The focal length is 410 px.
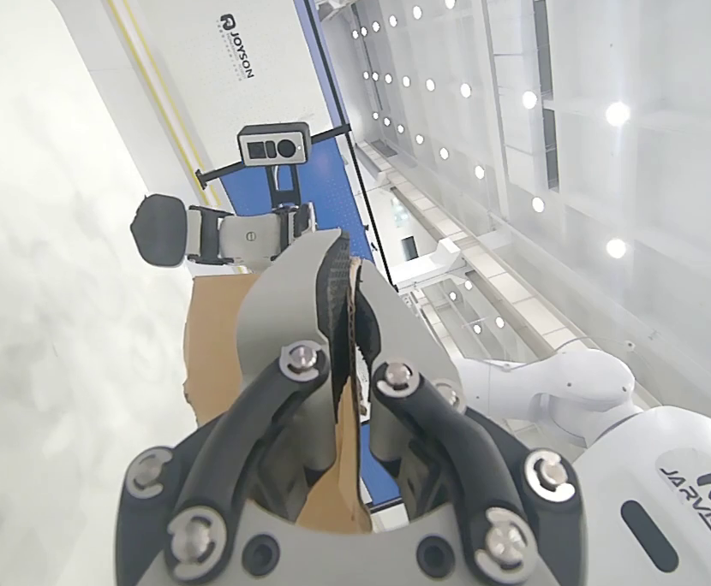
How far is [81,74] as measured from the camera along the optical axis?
0.491m

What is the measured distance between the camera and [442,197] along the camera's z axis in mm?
7696

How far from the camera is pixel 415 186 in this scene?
26.571 ft

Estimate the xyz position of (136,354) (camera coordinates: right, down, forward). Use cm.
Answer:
(-23.8, 6.7, 44.5)

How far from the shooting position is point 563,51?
4.346 metres

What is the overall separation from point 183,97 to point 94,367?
115.26 inches

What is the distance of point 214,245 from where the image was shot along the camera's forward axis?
0.348 metres

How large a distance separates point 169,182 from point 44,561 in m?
2.490

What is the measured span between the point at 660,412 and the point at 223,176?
3.080m

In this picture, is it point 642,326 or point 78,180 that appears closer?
point 78,180

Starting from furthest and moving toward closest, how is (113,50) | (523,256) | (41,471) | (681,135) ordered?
(523,256) → (681,135) → (113,50) → (41,471)

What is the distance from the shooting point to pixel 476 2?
5169 mm

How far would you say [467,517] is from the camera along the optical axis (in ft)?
0.209

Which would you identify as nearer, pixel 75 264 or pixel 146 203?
pixel 146 203

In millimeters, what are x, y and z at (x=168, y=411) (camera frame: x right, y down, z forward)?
(-217, 138, 478)

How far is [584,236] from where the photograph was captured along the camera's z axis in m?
5.096

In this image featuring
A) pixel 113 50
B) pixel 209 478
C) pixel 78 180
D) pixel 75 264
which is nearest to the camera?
pixel 209 478

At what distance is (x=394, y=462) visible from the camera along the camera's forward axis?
0.299 feet

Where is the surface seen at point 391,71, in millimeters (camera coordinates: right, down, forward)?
(672, -4180, 7442)

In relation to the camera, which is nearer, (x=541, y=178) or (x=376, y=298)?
(x=376, y=298)

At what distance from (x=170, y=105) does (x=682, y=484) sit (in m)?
3.195

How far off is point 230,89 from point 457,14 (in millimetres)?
4524

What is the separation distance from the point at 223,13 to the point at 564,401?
9.708ft
